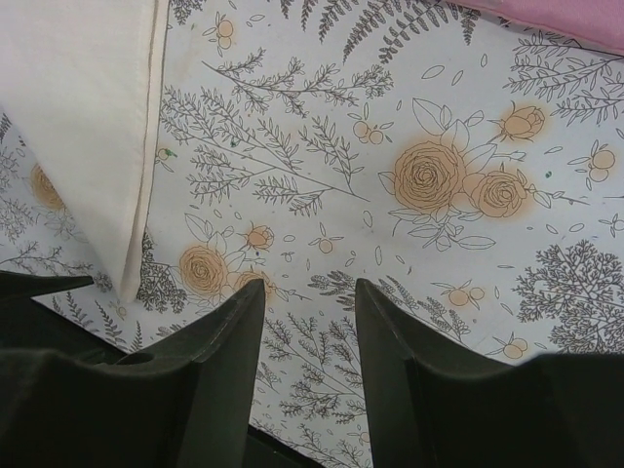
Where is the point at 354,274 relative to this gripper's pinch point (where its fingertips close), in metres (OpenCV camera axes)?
(0.029, 0.005, 0.104)

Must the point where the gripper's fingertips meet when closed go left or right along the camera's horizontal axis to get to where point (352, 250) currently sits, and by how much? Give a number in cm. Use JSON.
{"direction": "right", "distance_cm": 2.7}

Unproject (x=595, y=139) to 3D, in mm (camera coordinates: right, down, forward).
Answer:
(148, -51, 198)

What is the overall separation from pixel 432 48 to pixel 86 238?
0.290 meters

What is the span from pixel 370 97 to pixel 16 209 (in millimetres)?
309

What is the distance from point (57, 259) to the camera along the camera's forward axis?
32.5 cm

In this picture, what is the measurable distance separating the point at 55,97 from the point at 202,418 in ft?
1.012

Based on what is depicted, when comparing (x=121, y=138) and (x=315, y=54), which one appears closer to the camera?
(x=315, y=54)

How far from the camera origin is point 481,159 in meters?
0.215

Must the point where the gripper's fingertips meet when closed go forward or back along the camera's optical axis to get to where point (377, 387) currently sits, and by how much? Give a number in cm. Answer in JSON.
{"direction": "back", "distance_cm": 5.0}

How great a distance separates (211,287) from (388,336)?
22.0 centimetres

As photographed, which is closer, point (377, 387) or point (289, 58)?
point (377, 387)

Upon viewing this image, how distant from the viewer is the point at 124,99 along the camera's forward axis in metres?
0.268

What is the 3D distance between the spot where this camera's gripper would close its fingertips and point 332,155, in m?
0.114

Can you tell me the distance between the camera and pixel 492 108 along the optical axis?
0.207m

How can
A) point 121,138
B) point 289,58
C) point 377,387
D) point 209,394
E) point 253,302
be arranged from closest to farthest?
point 209,394
point 377,387
point 253,302
point 289,58
point 121,138

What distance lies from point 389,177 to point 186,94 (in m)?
0.145

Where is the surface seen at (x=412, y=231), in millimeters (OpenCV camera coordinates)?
(62, -4, 236)

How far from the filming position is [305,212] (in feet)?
0.826

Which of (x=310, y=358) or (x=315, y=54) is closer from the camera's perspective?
(x=315, y=54)

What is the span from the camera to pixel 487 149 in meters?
0.213

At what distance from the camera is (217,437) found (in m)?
0.080

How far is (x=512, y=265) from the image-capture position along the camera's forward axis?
225mm

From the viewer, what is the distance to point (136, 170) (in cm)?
28.0

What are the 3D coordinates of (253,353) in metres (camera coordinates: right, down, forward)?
(-0.019, 0.037, 0.124)

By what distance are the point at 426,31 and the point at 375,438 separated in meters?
0.201

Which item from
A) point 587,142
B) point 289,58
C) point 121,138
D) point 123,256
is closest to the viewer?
point 587,142
